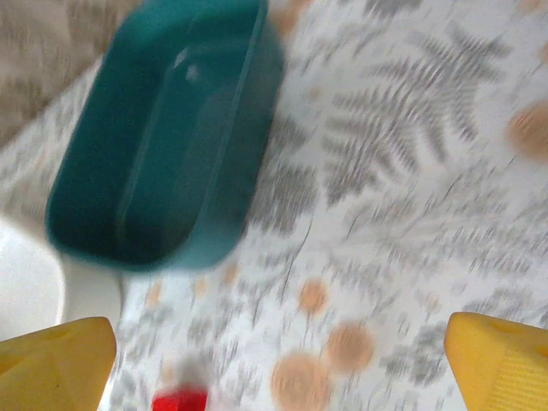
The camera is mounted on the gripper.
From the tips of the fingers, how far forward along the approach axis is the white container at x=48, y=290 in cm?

19.7

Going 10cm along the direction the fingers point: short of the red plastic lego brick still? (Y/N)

N

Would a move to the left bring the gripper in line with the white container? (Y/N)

Y

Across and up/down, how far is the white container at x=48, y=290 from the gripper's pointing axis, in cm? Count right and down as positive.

-22.9, 14.7

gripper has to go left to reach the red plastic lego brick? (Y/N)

Y

